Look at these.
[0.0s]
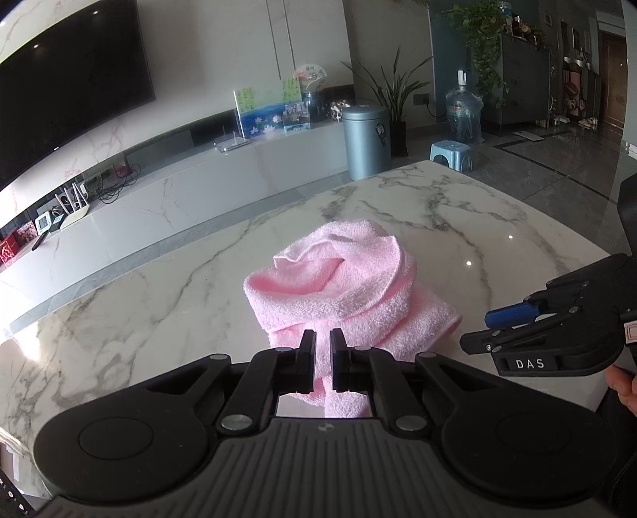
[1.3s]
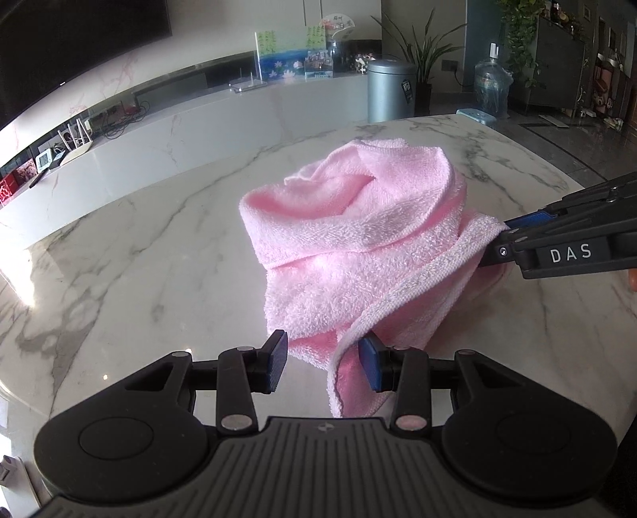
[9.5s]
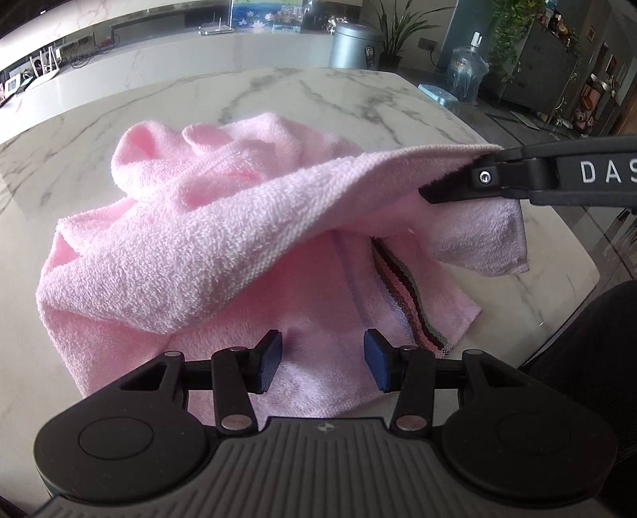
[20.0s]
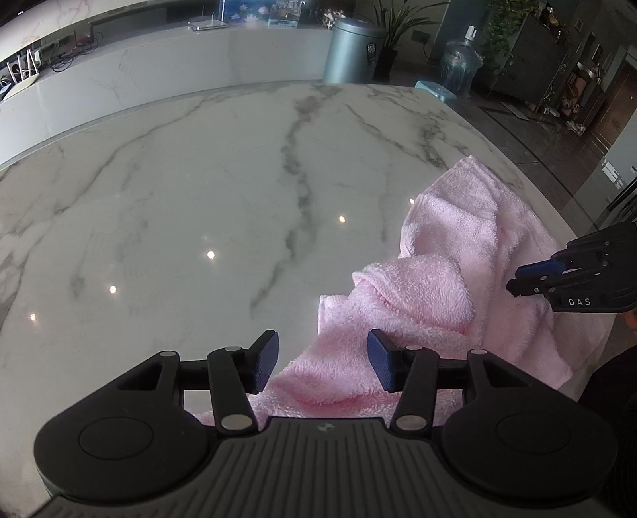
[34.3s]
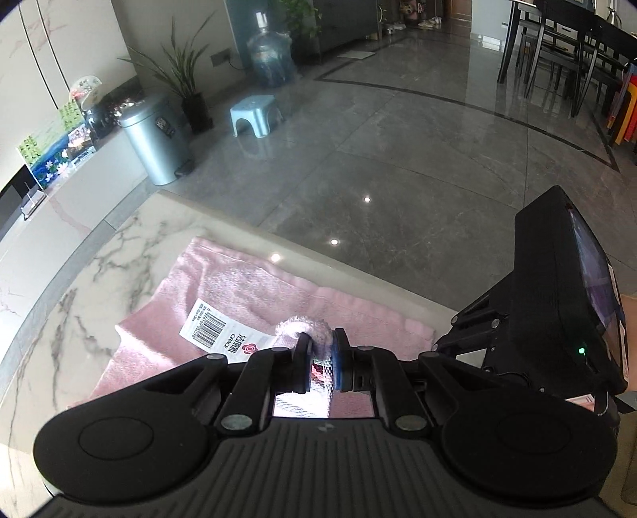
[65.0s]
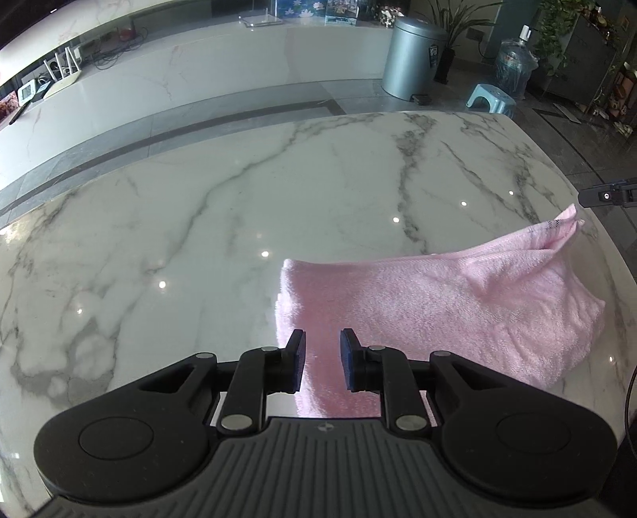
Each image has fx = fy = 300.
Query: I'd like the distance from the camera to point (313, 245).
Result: about 27.6 cm
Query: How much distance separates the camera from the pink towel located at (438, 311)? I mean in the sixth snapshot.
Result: about 21.7 cm
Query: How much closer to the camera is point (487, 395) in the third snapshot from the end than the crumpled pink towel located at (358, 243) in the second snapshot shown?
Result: 10.7 cm
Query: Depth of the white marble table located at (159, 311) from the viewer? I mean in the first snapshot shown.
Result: about 38.2 cm
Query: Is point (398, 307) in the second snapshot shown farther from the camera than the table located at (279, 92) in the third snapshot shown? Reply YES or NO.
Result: NO
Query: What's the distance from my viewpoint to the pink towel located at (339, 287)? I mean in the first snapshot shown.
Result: about 26.9 cm
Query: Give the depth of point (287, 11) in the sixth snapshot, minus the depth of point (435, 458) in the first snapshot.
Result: 99.4 cm
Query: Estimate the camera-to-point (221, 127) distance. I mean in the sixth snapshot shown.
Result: about 102.2 cm
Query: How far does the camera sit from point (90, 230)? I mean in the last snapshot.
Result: about 26.3 cm
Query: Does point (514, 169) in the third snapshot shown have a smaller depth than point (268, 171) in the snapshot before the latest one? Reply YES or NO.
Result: YES
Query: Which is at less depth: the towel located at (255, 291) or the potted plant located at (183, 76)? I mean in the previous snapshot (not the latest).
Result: the towel
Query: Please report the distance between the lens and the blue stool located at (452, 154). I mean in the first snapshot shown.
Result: about 147.1 cm
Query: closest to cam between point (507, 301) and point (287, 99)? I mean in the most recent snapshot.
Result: point (507, 301)
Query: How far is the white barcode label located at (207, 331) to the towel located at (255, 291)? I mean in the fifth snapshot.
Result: about 7.1 cm
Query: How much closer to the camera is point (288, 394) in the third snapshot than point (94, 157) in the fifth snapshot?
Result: 86.3 cm
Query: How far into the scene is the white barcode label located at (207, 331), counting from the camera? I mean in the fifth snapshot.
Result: about 30.4 cm
